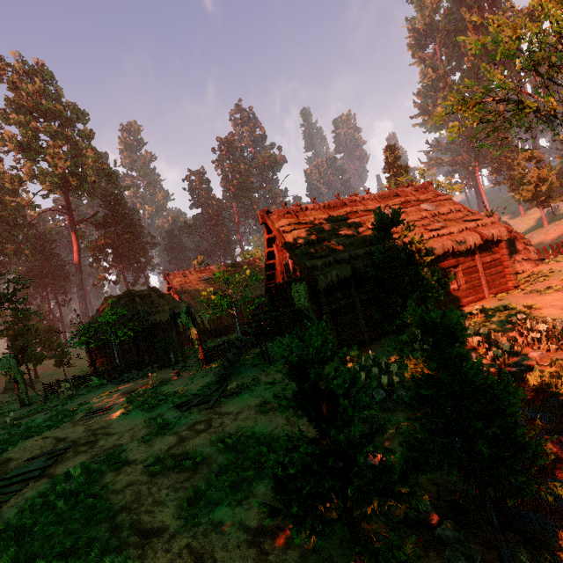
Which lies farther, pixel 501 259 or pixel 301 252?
pixel 501 259

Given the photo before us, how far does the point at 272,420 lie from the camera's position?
8859 mm

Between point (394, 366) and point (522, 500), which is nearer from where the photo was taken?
point (522, 500)

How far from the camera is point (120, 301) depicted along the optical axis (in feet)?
78.0

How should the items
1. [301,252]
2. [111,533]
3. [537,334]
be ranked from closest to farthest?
[111,533] < [537,334] < [301,252]

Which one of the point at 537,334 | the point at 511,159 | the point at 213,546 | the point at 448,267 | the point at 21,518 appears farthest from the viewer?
the point at 511,159

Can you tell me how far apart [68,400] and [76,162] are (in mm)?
51893

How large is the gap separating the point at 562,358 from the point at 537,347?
3.90 ft

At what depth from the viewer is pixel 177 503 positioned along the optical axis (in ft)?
19.7

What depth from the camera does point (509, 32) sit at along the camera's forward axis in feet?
52.6

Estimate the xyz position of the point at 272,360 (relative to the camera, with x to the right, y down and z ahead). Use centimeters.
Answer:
(-46, 390, 1395)

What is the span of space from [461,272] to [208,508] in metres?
15.6

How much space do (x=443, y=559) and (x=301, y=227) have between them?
43.6 ft

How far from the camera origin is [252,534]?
16.4 ft

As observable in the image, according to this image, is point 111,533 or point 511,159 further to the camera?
point 511,159

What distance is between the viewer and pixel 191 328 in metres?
17.2

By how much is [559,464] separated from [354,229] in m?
11.6

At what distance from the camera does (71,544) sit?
5.27 m

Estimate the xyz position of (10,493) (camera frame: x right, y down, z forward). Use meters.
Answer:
(-7.43, 5.81, 7.73)

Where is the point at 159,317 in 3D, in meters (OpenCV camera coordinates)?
(-10.17, 2.97, 23.50)

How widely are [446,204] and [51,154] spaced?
2371 inches

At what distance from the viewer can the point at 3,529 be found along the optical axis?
6086 millimetres

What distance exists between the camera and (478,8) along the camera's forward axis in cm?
5969
